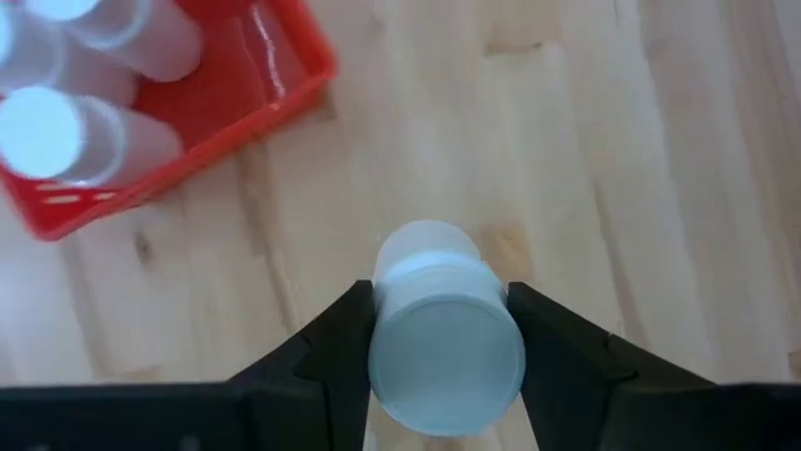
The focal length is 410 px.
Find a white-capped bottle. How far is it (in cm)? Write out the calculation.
Pixel: (81, 143)
Opposite edges: (81, 185), (95, 98)
Apparent size = sqrt((95 - 81)^2 + (185 - 98)^2) = 88 px
True size ≈ 3.7 cm
Distance from the camera = focal length * true size / apparent size = 410 * 3.7 / 88 = 17.2 cm
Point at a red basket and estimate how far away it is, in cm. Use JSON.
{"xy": [257, 82], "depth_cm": 23.1}
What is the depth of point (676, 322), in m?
0.240
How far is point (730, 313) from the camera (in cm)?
24.0
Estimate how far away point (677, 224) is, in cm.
23.6
